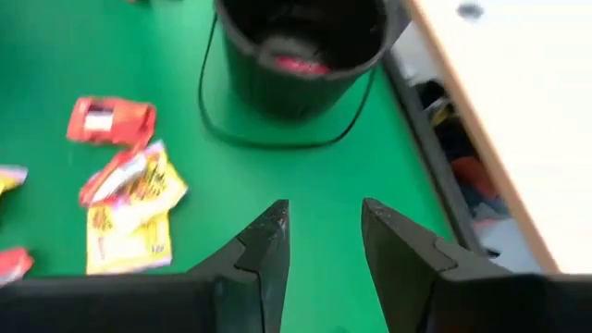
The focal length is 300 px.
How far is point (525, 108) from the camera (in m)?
0.465
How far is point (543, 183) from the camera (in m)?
0.422
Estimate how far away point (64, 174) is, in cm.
31.3
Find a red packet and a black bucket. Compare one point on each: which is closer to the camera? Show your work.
Red packet: pixel (116, 120), depth: about 32.0 cm
Black bucket: pixel (305, 44), depth: about 41.2 cm
Depths: 32.0 < 41.2
Answer: red packet
